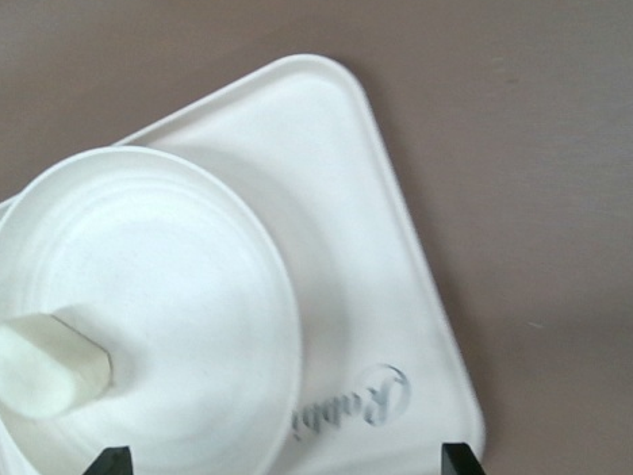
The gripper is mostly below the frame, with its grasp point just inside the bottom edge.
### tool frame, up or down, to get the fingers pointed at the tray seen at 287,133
up

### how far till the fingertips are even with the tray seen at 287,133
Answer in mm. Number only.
113

